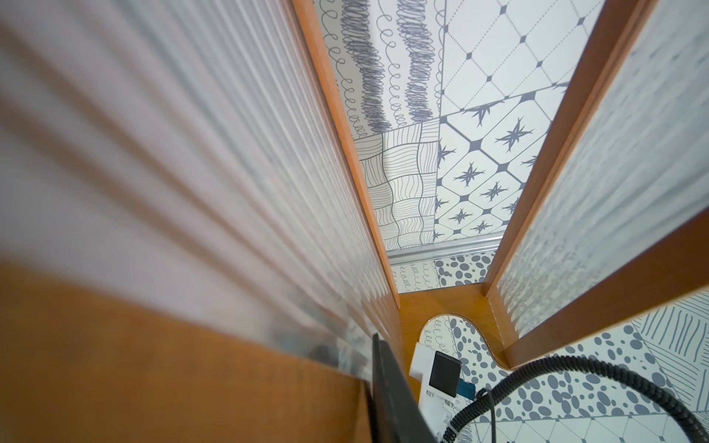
The camera is separated from point (434, 387) by 25.1 cm.
The camera is separated from point (376, 62) by 27.5 cm.
The camera is separated from point (476, 368) by 51.6 cm.
The camera is separated from point (512, 180) by 46.1 cm.
The camera is separated from point (551, 428) by 44.7 cm.
The camera is separated from point (390, 98) by 31.0 cm.
The camera is separated from point (463, 234) by 62.0 cm.
